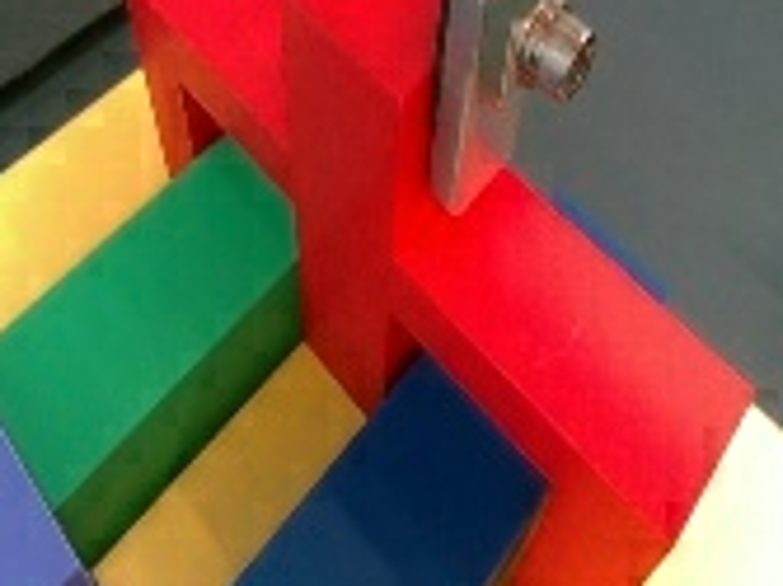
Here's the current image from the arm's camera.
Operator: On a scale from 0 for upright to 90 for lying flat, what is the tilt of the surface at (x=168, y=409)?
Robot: 1 degree
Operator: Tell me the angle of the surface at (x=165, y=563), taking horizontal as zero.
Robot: 3 degrees
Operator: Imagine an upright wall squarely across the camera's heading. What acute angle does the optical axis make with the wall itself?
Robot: 34 degrees
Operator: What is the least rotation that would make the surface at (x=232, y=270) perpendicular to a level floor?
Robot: 89 degrees
